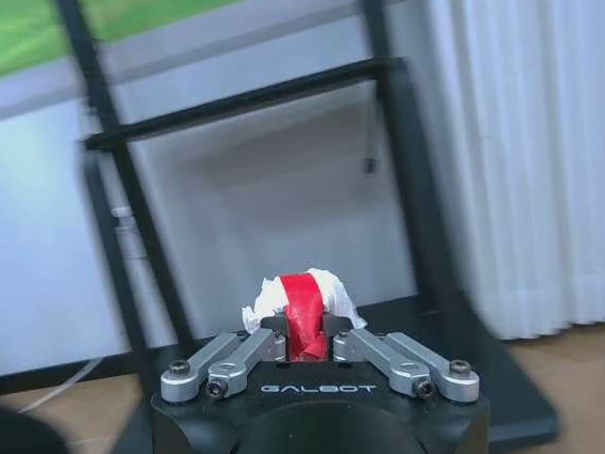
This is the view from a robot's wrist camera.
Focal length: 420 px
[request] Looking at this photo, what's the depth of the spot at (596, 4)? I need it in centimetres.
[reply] 67.4cm.
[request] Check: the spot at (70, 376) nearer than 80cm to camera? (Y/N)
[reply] N.
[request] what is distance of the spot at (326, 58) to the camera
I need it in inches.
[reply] 33.5in.
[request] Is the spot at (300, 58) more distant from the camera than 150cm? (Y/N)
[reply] N.
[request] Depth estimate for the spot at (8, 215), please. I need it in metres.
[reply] 0.978m.
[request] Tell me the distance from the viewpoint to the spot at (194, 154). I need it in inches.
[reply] 36.0in.
